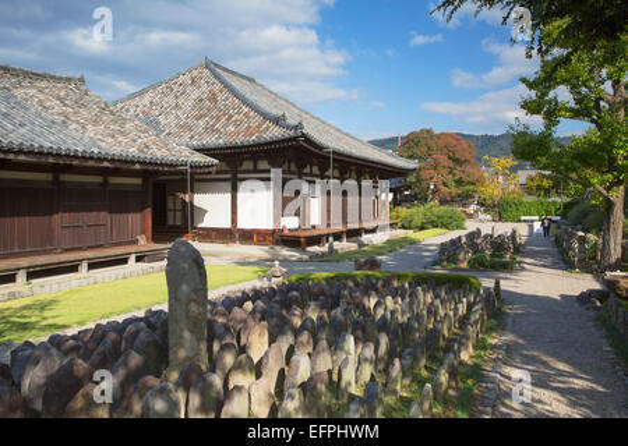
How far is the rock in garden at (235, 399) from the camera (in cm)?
308.4
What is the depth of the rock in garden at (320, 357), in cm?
402.0
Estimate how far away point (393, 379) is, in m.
3.896
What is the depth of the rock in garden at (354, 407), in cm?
303.5
